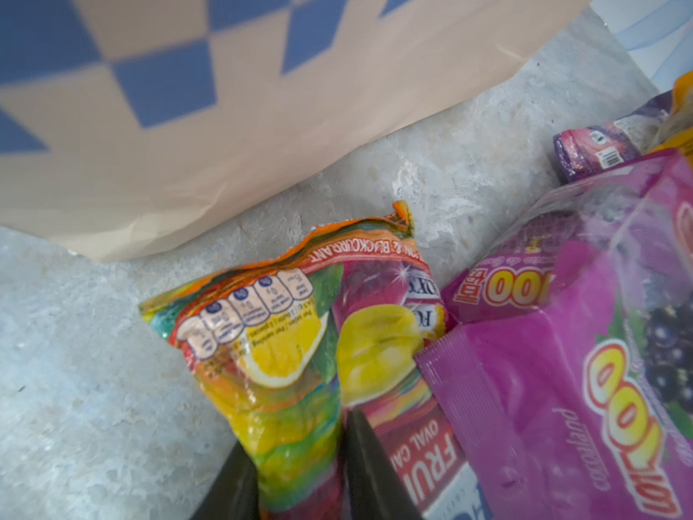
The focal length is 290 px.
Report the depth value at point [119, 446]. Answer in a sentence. From where the picture was taken, point [119, 446] is about 9.6 centimetres away.
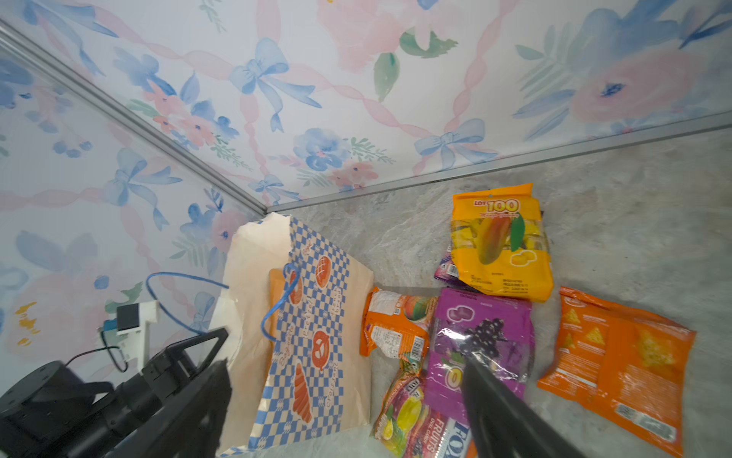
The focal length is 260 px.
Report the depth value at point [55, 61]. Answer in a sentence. From where the picture was taken, point [55, 61] is about 54.9 centimetres away.
